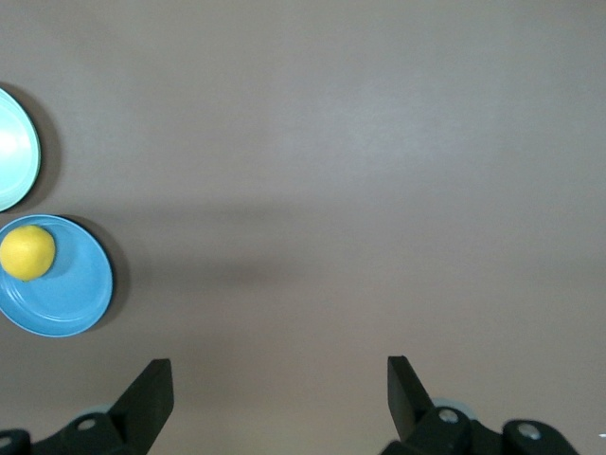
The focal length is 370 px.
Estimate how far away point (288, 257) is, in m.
0.572
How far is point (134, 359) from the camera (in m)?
0.610
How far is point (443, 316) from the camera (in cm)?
58.1
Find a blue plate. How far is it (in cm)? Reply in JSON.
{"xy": [77, 294], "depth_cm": 58.0}
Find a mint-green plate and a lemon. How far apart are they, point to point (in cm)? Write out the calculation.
Mint-green plate: pixel (10, 146), depth: about 54.0 cm
Lemon: pixel (26, 252), depth: about 52.8 cm
Gap in the image plane: about 16.0 cm
Depth gap = 54.0 - 52.8 = 1.2 cm
Total distance = sqrt(gap in the image plane^2 + depth gap^2) = sqrt(16.0^2 + 1.2^2) = 16.0 cm
